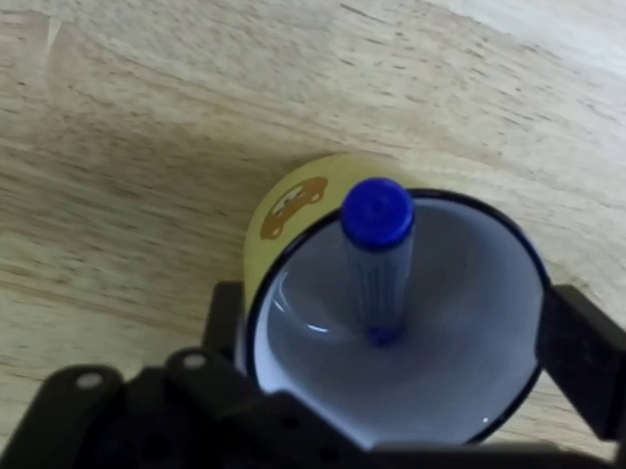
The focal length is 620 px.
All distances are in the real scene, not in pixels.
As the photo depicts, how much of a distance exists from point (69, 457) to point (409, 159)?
19.9 cm

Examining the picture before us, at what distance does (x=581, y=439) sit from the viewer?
327mm

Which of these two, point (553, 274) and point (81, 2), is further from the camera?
point (553, 274)

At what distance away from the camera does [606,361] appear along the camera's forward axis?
5.22 inches

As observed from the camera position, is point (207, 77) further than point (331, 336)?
No

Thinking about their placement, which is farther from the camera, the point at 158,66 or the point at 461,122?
the point at 461,122

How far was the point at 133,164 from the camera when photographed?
24.2 cm

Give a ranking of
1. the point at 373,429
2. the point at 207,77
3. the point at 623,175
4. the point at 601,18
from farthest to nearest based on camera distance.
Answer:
the point at 623,175
the point at 601,18
the point at 207,77
the point at 373,429

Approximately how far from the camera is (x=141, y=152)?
0.791ft

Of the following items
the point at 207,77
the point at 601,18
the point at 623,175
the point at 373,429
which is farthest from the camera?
the point at 623,175

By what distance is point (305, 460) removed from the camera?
0.280 ft

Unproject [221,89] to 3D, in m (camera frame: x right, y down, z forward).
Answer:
(-0.036, -0.056, 0.239)

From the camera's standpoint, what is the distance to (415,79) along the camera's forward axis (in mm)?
251

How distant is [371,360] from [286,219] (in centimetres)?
8.1

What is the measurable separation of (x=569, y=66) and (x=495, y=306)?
115 mm

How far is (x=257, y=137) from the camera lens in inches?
9.73

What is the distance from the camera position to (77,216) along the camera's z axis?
0.801ft

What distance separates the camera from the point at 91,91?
0.23 metres

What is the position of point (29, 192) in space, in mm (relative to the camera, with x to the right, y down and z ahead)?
(-112, -17, 238)

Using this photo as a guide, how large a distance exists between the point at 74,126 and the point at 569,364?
0.19m

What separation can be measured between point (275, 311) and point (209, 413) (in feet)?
0.51

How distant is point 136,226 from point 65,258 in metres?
0.03

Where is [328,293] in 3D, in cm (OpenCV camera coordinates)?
(0.6, 2.5, 26.2)
